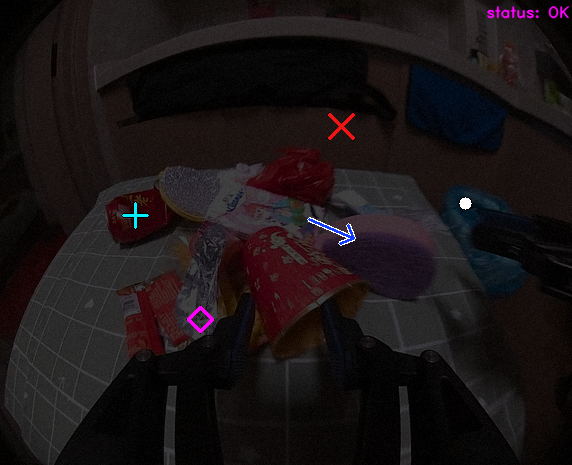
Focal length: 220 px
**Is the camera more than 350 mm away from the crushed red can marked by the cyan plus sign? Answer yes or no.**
No

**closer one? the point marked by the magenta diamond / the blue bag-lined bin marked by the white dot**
The point marked by the magenta diamond

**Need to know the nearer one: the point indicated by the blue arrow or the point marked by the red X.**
The point indicated by the blue arrow

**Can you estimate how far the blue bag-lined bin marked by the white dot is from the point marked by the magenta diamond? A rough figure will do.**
About 518 mm

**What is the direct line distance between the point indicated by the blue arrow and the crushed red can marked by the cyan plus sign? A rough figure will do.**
About 236 mm

